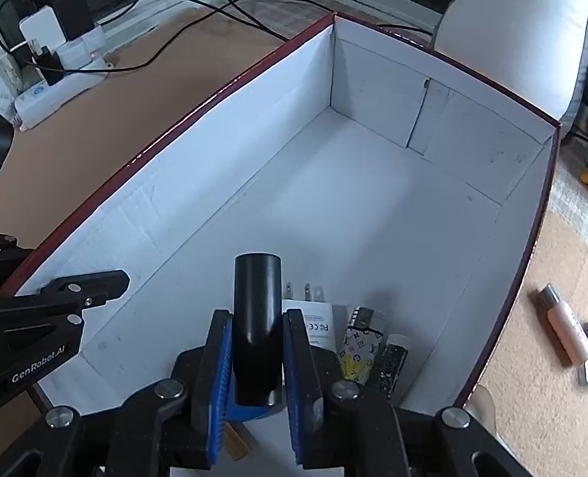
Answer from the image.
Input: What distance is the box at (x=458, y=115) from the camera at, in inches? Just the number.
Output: 9.6
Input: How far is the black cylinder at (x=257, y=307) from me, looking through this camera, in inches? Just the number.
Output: 4.6
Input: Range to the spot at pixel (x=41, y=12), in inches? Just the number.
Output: 10.7
